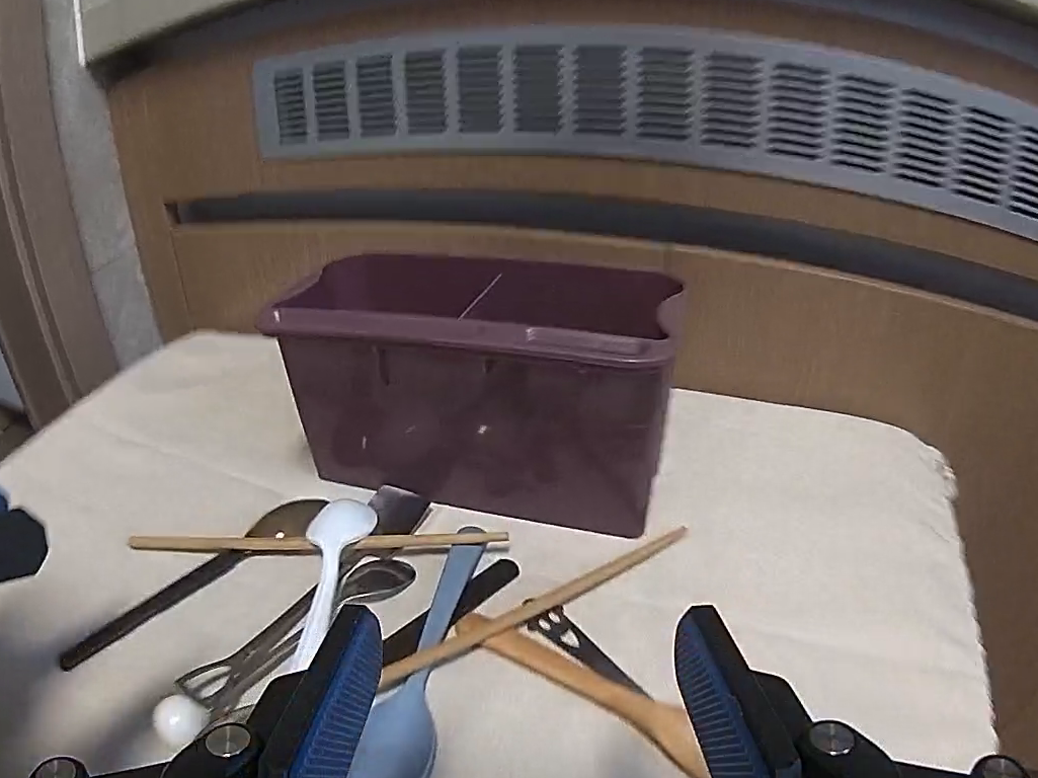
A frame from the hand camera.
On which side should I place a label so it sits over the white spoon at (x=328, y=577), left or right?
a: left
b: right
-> a: left
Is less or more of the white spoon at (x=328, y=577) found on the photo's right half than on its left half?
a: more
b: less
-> b: less
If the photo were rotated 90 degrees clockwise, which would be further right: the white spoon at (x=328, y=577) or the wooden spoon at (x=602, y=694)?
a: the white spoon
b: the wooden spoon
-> a: the white spoon
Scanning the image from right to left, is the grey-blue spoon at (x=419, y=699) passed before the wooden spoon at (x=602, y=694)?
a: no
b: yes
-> a: no
